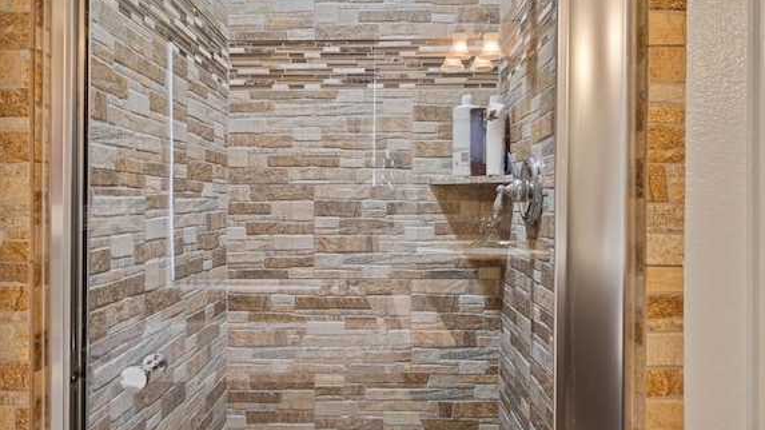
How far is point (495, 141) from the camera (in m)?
1.323
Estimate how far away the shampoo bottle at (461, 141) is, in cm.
134.1
